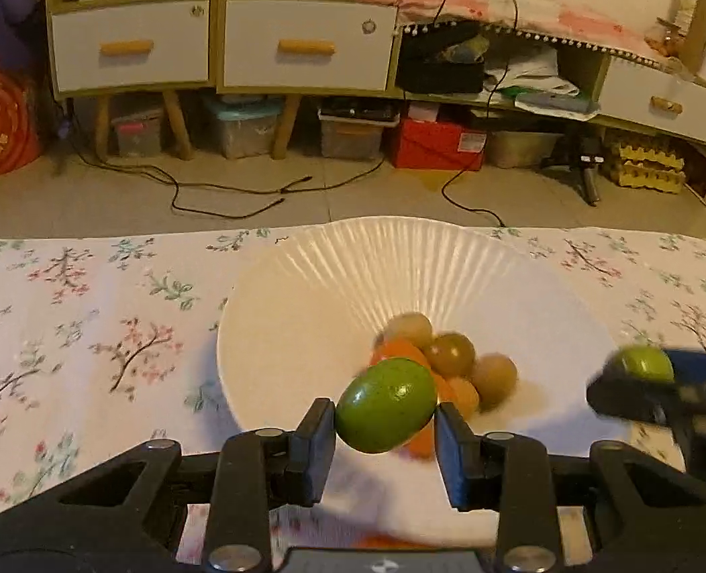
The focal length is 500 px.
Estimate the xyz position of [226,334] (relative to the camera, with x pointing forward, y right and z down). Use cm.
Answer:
(22.9, -5.9, 2.2)

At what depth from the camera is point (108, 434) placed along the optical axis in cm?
22.5

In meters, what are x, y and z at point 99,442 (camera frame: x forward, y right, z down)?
(0.221, -0.129, 0.077)

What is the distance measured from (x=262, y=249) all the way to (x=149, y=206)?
74.0 cm

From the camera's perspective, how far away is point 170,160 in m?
1.126

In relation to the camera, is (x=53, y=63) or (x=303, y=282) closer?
(x=303, y=282)

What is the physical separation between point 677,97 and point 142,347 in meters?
1.431

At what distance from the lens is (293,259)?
0.930 ft

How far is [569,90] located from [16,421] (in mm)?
1259

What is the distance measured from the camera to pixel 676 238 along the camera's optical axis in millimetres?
426

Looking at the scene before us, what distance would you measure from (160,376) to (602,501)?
23.6 cm

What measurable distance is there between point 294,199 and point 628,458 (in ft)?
3.282

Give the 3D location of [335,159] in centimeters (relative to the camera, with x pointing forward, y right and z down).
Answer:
(119.3, -4.4, -30.9)

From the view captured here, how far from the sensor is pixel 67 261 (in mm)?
320

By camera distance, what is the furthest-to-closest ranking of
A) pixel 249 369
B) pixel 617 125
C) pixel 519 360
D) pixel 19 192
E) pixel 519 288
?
1. pixel 617 125
2. pixel 19 192
3. pixel 519 288
4. pixel 519 360
5. pixel 249 369

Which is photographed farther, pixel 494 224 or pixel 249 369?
pixel 494 224

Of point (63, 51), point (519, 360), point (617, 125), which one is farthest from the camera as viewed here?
point (617, 125)

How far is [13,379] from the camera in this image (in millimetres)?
239

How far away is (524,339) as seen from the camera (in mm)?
282

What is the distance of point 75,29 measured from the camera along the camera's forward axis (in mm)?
847

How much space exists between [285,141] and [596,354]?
1.010m

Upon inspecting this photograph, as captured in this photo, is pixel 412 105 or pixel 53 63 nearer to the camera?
pixel 53 63

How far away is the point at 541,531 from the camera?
0.210 feet
